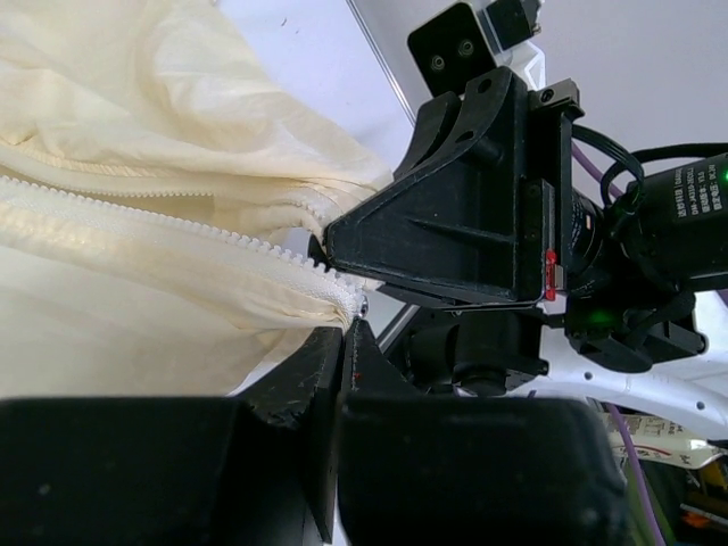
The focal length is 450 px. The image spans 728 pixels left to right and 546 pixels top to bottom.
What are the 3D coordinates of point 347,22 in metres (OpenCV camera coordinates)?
(-0.020, -0.317, 0.551)

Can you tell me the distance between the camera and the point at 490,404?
3.4 cm

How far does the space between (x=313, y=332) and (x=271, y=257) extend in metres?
0.035

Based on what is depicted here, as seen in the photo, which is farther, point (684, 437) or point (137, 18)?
point (684, 437)

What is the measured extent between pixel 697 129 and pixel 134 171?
1.865 feet

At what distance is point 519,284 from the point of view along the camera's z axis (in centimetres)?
17.1

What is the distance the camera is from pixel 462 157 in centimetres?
17.1

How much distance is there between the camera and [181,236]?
155mm

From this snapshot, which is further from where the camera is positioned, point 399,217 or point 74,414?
point 399,217

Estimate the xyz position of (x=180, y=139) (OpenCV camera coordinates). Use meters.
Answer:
(-0.122, -0.092, 0.296)

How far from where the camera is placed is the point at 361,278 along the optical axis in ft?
0.512

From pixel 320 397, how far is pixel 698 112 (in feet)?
1.925

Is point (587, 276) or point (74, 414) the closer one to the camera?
point (74, 414)

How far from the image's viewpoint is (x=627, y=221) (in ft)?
0.703

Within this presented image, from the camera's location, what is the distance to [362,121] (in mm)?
533

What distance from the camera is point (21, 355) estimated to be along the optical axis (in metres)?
0.243

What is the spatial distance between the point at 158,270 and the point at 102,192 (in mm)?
148

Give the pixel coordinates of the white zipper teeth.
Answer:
[171, 222]
